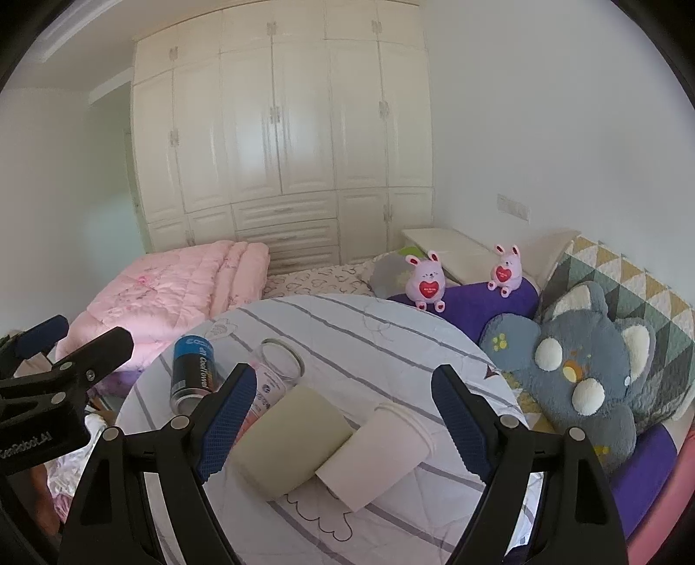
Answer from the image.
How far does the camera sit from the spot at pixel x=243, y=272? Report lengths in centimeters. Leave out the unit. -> 123.6
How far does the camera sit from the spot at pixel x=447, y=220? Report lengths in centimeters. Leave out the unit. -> 184.7
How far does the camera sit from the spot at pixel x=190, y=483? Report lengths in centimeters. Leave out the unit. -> 4.8
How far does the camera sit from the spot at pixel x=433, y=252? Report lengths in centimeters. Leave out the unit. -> 69.3
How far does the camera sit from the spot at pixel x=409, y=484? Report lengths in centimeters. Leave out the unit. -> 20.4
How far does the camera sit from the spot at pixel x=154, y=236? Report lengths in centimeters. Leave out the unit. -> 179.2
